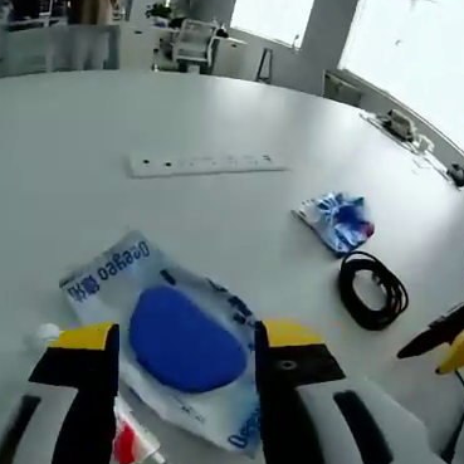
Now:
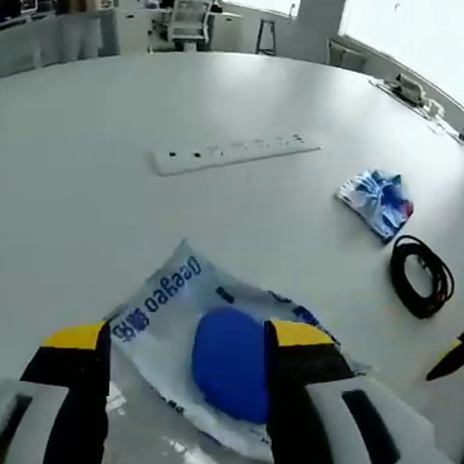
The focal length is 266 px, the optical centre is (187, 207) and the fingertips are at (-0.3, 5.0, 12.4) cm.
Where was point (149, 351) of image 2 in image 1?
[95, 313]
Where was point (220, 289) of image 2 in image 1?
[164, 272]
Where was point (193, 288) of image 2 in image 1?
[140, 267]
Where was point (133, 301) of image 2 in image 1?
[88, 268]
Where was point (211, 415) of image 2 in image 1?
[140, 374]
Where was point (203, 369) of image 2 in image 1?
[140, 336]
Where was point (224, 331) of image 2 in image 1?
[165, 308]
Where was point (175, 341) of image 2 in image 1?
[119, 307]
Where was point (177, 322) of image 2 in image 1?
[126, 293]
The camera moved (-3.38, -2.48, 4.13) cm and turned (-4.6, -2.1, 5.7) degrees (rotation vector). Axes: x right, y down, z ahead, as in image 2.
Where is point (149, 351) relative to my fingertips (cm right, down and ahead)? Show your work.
In image 1: (95, 313)
Lens distortion: too large to triangulate
Depth by eye: about 17.1 cm
Right of the camera: about -2.8 cm
Down from the camera: about 10.4 cm
Offset = (right, down, depth) - fingertips = (-2.8, 10.4, 17.1) - (-0.3, 5.0, 12.4) = (-2.5, 5.4, 4.7) cm
Between the fingers? no
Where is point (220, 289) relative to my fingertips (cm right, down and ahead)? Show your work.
In image 1: (164, 272)
Lens distortion: small
With the camera's turn undone = (164, 272) rotated by (4.6, 2.1, -5.7) degrees = (179, 251)
Shift in x = 179 - 220 = -41 px
Pixels from centre = 179 - 187 = -8 px
Depth = (focal length * move right - pixels from centre * move ahead) / shift = (266 * (-3.38) - (-8) * 4.13) / (-41) = (-899.08 - (-33.04)) / (-41) = -866.04 / (-41) = 21.1 cm
Right of the camera: about 2.8 cm
Down from the camera: about 6.8 cm
Offset = (right, down, depth) - fingertips = (2.8, 6.8, 21.1) - (-0.3, 5.0, 12.4) = (3.1, 1.8, 8.7) cm
Between the fingers? no
